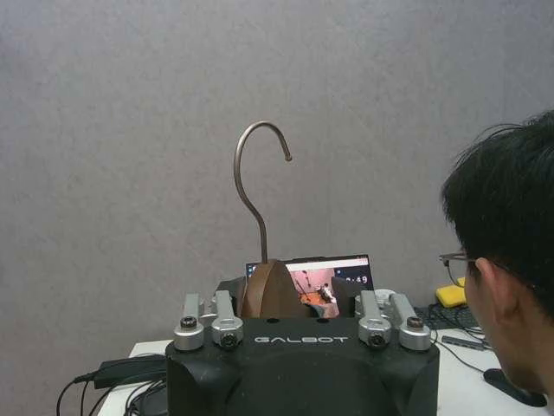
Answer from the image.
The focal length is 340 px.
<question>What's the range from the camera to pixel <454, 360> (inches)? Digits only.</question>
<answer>33.5</answer>
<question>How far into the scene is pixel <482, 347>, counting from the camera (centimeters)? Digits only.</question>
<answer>88.6</answer>
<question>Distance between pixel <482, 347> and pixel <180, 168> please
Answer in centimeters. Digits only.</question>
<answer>96.8</answer>
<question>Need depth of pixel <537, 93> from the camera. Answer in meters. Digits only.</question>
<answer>1.100</answer>
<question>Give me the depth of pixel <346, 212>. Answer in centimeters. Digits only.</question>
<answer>110.2</answer>
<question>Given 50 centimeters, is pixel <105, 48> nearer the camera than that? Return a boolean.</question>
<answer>false</answer>
